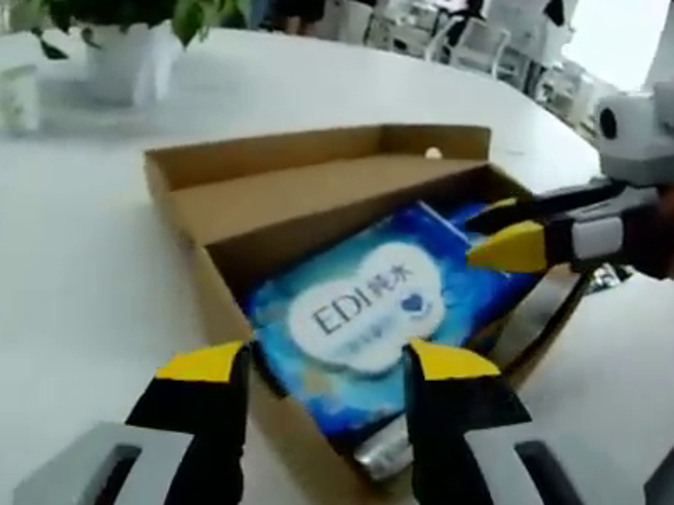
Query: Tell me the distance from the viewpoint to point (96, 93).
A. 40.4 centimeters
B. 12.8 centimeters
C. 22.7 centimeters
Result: A
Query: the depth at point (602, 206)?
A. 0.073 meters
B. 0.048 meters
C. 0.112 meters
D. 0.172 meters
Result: D
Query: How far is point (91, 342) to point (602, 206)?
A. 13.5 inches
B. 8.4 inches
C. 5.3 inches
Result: A
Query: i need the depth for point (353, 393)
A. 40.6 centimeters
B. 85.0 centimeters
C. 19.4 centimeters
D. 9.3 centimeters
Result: C
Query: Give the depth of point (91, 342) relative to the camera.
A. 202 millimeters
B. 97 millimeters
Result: A
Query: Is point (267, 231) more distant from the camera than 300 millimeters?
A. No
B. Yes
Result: A
